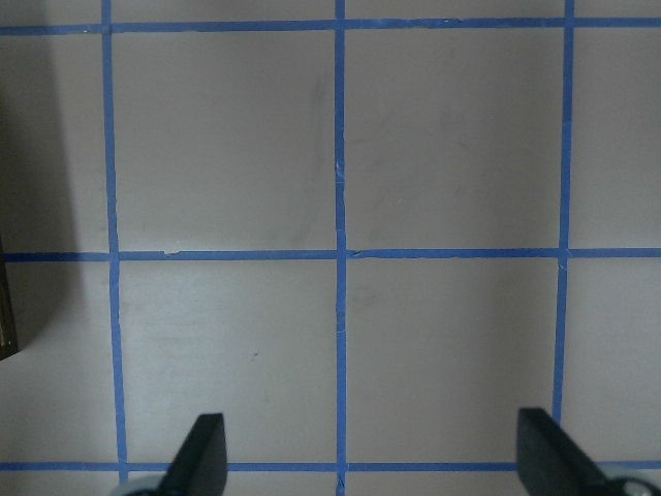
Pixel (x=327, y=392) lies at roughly 537 mm from the camera.
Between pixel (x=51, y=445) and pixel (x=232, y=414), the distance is 213 mm.
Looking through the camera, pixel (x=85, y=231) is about 524 mm away.
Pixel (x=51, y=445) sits 546 mm from the camera.
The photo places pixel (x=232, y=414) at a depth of 541 mm.
